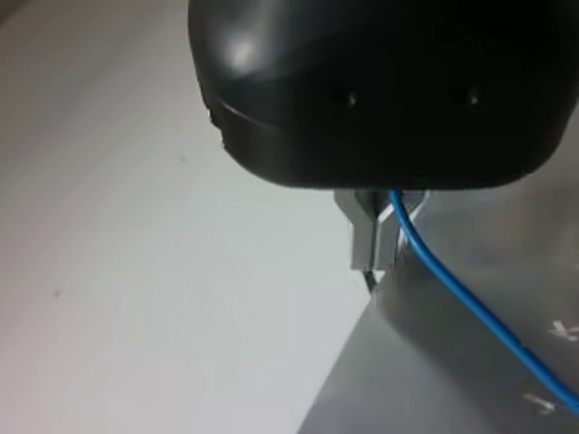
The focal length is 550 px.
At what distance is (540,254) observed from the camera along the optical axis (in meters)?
0.145

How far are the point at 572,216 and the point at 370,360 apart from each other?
7.0 cm

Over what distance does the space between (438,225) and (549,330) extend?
4.4 cm

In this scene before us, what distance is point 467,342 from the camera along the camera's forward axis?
137mm

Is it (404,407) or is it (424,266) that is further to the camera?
(424,266)

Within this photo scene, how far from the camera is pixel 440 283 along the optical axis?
149 mm

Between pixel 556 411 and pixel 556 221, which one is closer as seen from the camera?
pixel 556 411

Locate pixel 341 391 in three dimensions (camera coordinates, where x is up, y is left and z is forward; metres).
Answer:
(-0.045, -0.013, 0.140)

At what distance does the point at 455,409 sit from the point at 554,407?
2.2 cm

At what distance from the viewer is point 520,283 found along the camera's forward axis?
0.142 m

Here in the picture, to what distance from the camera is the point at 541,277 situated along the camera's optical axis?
0.462 ft

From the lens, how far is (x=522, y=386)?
0.414ft

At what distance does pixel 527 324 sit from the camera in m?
0.134

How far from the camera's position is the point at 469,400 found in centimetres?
12.8

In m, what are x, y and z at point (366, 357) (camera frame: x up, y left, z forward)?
(-0.037, -0.020, 0.143)

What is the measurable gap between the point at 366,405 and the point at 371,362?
0.037 ft
